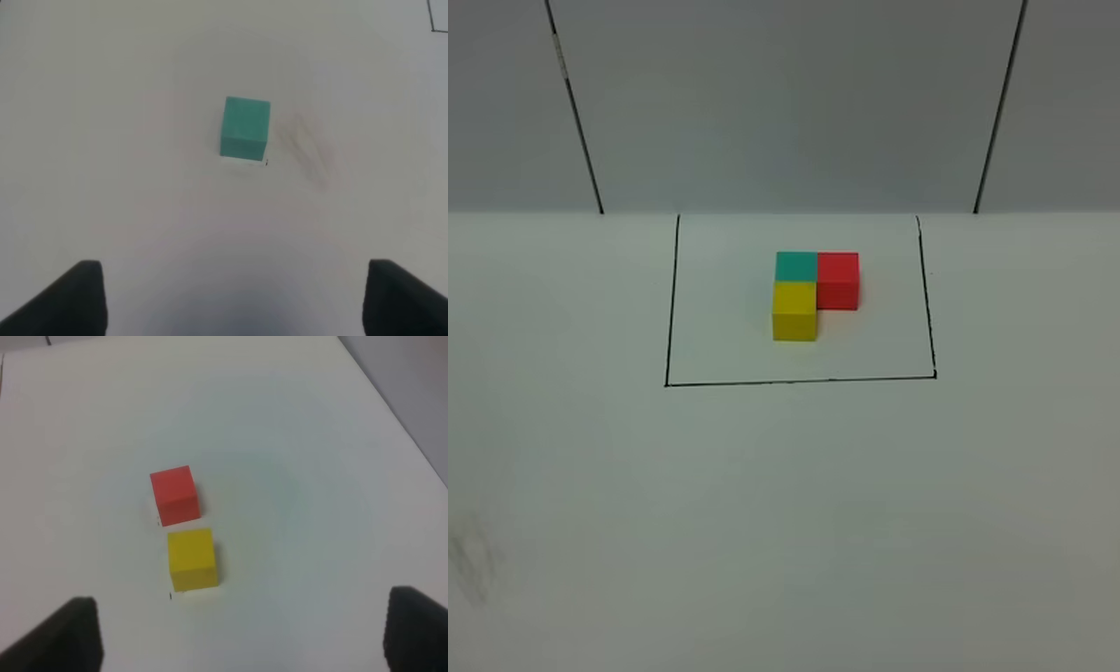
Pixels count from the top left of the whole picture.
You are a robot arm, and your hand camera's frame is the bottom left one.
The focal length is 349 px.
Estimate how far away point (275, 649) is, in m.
0.321
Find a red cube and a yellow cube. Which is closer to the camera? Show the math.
Red cube: pixel (173, 493), depth ≈ 38.5 cm
Yellow cube: pixel (191, 559), depth ≈ 33.9 cm
Compare the depths: 33.9 < 38.5
Closer: yellow cube
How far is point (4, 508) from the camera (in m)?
0.435
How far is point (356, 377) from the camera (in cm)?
57.6
